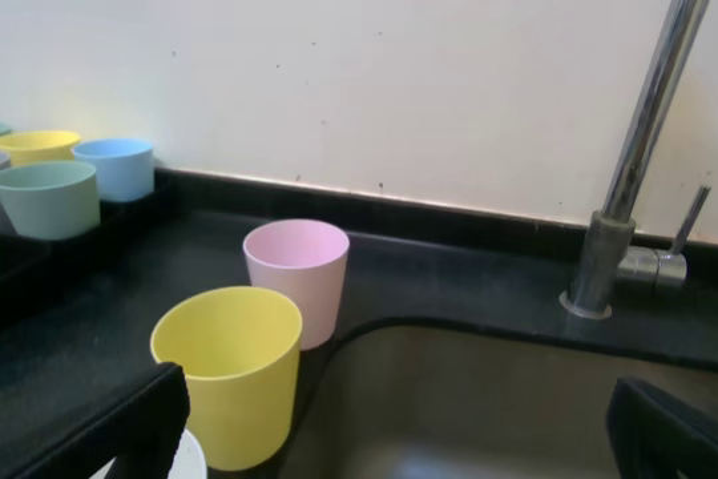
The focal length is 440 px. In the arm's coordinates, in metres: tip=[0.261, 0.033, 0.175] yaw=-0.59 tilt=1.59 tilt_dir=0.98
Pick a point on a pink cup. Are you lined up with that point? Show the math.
Pink cup: at (295, 278)
Going straight down, the gripper lands: below the image
Gap right in the image ≈ -0.070 m
Gap up in the image ≈ 0.177 m
Image right, in the arm's axes = (cos(yaw), sin(yaw)) = (cos(-0.59), sin(-0.59)) = (0.831, -0.556)
Image up, in the arm's axes = (-sin(yaw), cos(yaw)) = (0.556, 0.831)
Move = gap right × image right + gap up × image up = -0.070 × (0.831, -0.556) + 0.177 × (0.556, 0.831) = (0.040, 0.186) m
Goal = tip + move = (0.261, 0.033) + (0.040, 0.186) = (0.301, 0.219) m
Length of the move = √(0.040² + 0.186²) = 0.190 m
Lined up (within 0.02 m)? 0.190 ≥ 0.02, so no
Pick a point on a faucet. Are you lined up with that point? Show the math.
Faucet: at (637, 160)
Going straight down, the gripper lands: below the image
Gap right in the image ≈ 0.185 m
Gap up in the image ≈ 0.268 m
Image right, in the arm's axes = (cos(yaw), sin(yaw)) = (cos(-0.59), sin(-0.59)) = (0.831, -0.556)
Image up, in the arm's axes = (-sin(yaw), cos(yaw)) = (0.556, 0.831)
Move = gap right × image right + gap up × image up = 0.185 × (0.831, -0.556) + 0.268 × (0.556, 0.831) = (0.303, 0.120) m
Goal = tip + move = (0.261, 0.033) + (0.303, 0.120) = (0.564, 0.153) m
Length of the move = √(0.303² + 0.120²) = 0.326 m
Lined up (within 0.02 m)? 0.326 ≥ 0.02, so no
